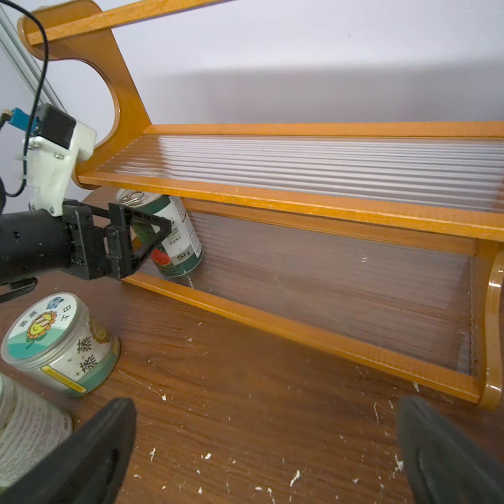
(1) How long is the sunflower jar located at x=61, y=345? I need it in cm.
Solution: Roughly 11.5 centimetres.
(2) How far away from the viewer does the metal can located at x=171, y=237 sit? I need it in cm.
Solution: Maybe 37.2 centimetres.
